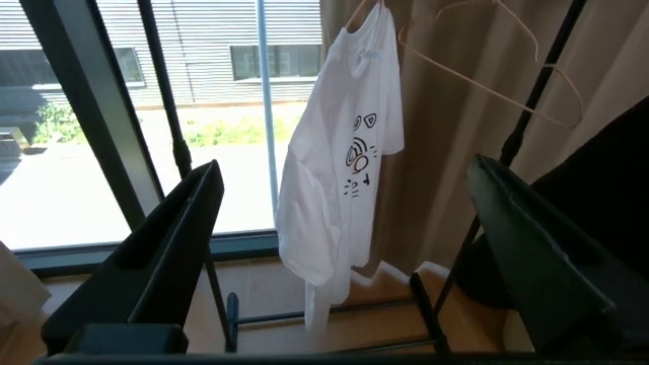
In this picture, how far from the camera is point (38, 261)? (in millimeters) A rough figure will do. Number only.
1369
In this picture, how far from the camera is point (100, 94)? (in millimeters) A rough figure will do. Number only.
869
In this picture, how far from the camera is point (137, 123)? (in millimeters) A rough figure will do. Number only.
1044
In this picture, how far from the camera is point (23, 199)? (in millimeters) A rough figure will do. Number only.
1268
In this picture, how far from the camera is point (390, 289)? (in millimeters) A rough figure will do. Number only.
1375
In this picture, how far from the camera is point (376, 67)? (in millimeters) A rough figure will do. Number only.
646
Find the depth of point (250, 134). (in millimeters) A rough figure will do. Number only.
1180
